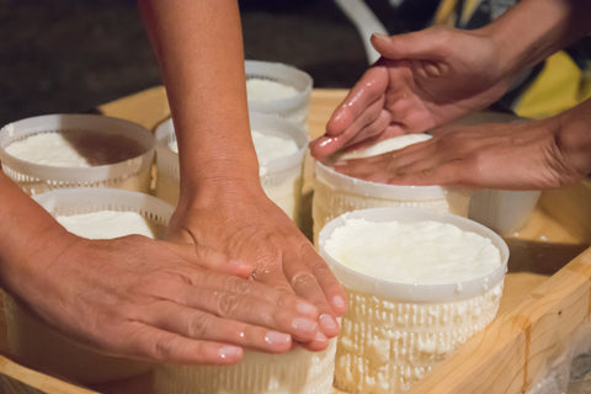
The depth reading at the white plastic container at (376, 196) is 85.6 cm.
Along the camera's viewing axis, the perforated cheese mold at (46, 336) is 73.1 cm out.
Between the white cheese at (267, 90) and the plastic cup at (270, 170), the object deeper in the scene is the white cheese.
